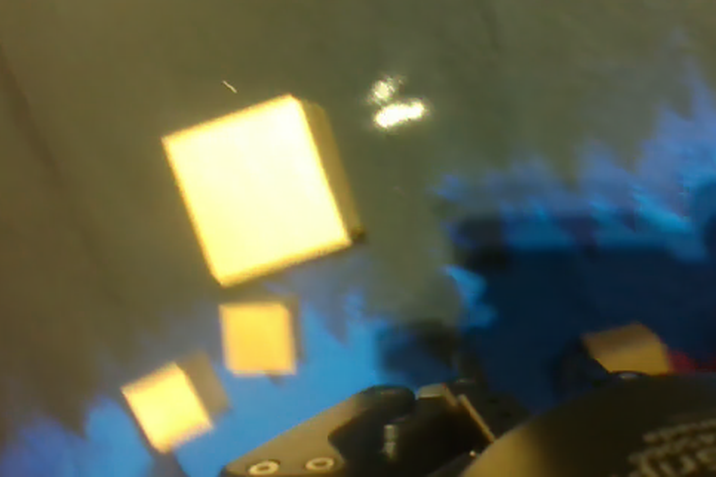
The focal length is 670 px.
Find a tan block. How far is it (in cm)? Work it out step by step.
Pixel: (627, 348)
Endpoints: (587, 348), (666, 348)
Size in pixels = 666 - 587 = 79 px
Physical size ≈ 3.4 cm
Depth = focal length × physical size / size in pixels = 670 × 3.4 / 79 = 28.8 cm
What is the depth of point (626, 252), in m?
0.33
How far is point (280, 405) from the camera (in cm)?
34.0
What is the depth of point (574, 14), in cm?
31.9
